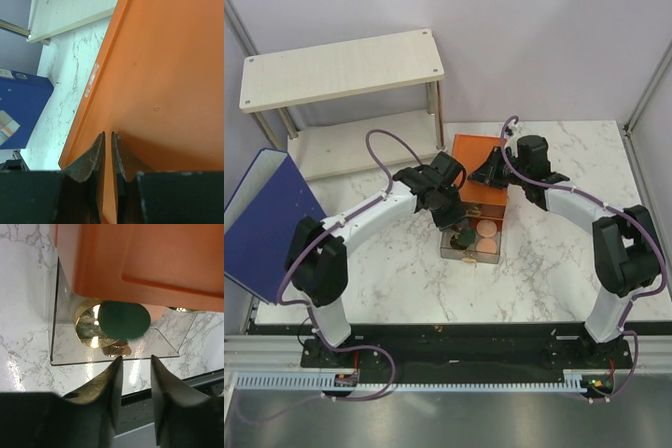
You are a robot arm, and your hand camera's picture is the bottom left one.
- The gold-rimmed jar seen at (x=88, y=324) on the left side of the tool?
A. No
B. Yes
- B
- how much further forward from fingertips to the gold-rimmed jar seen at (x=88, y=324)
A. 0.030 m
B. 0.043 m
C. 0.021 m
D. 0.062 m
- B
